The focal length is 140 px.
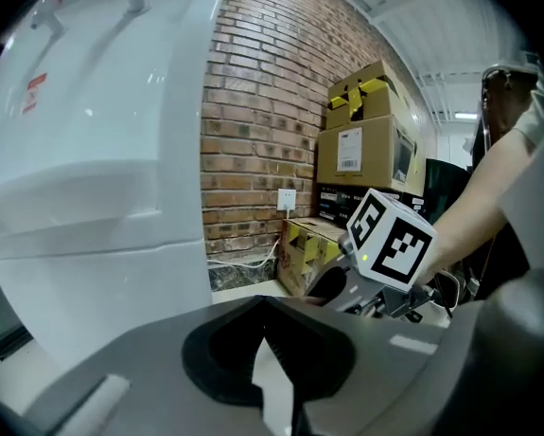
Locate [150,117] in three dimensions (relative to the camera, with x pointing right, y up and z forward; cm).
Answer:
(-7.8, 6.8, 6.4)

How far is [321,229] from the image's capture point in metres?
0.470

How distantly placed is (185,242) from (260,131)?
52.0 centimetres

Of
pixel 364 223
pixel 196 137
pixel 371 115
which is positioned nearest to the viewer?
pixel 196 137

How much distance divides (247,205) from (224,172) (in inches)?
5.78

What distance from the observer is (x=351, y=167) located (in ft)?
1.512

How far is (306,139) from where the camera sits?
1.894ft

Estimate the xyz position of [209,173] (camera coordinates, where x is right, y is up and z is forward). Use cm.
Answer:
(-20.9, 15.1, 44.5)

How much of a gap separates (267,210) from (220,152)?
0.921ft

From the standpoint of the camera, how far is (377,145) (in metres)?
0.362

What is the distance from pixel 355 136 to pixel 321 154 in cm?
17.6

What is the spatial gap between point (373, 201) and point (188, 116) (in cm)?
18.4

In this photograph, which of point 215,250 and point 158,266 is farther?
point 215,250

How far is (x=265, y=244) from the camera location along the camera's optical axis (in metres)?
0.608

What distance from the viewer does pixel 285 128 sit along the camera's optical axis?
524mm

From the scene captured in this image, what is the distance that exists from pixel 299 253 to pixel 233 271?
0.910 feet

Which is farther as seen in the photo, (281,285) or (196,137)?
(281,285)

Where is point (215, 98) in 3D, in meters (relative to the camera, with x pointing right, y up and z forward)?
(-0.184, 0.412, 0.383)

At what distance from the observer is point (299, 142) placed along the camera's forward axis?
1.860 feet

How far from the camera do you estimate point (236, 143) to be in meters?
0.459

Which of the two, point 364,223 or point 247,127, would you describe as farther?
point 247,127

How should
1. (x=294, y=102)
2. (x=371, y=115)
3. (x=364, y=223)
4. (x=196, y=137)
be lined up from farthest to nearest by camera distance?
(x=294, y=102) → (x=371, y=115) → (x=364, y=223) → (x=196, y=137)

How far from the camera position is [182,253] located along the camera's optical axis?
93 mm
